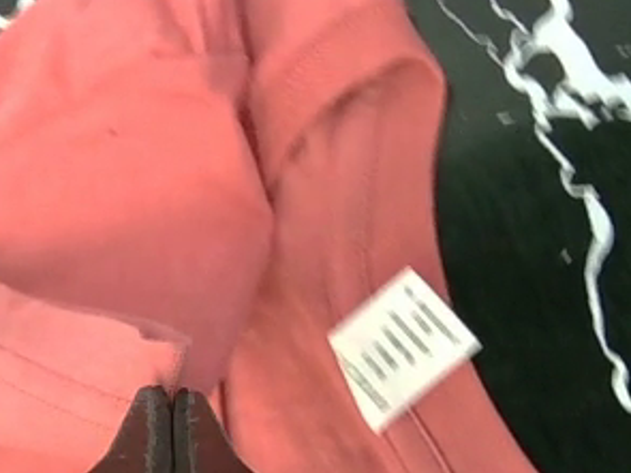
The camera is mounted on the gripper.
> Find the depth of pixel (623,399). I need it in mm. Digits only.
210
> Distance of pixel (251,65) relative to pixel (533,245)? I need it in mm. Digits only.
89
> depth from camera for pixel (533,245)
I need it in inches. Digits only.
8.7
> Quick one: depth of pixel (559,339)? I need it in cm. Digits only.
21.6
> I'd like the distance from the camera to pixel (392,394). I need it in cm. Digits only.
21.2
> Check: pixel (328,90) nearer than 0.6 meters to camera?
yes
